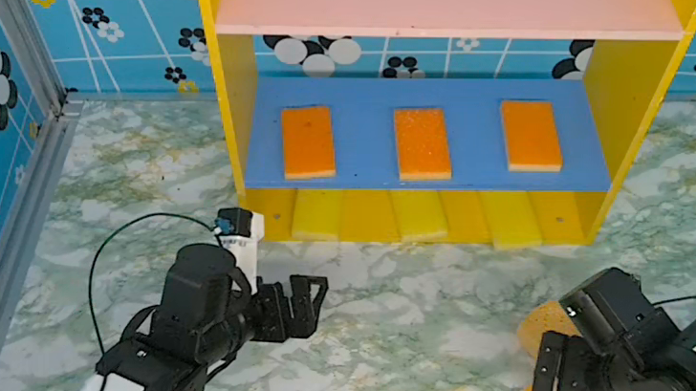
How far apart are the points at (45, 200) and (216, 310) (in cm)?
58.0
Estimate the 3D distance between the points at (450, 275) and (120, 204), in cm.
51.5
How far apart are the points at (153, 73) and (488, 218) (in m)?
0.63
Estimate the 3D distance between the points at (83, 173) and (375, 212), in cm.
47.5
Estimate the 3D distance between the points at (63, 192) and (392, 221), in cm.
52.4
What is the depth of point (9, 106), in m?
1.14
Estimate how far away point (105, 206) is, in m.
1.09
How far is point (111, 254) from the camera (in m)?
1.03
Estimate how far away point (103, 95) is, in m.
1.26
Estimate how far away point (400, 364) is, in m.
0.92
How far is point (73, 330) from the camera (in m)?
0.97
